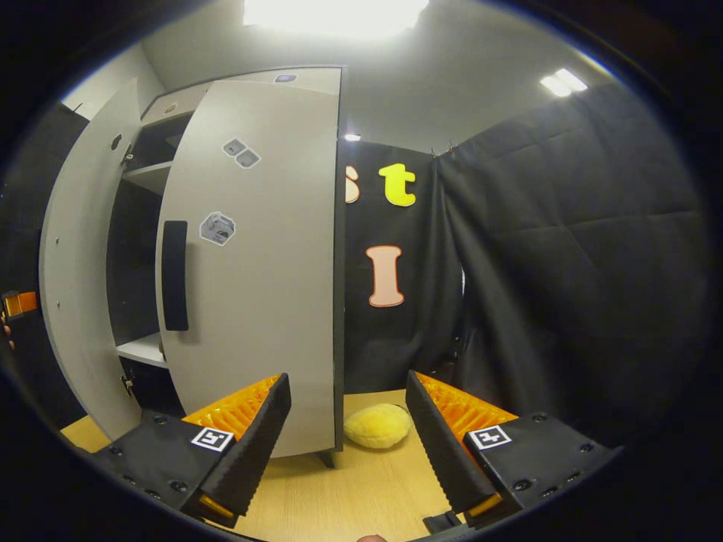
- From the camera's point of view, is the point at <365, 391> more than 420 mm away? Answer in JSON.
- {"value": true}
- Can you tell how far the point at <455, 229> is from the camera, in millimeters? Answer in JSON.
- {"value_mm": 1068}
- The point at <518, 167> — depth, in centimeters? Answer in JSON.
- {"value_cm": 69.5}
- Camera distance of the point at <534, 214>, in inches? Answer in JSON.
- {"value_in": 25.7}
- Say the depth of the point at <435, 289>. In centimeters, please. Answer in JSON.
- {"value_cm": 110.0}
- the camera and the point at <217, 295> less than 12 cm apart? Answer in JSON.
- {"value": false}
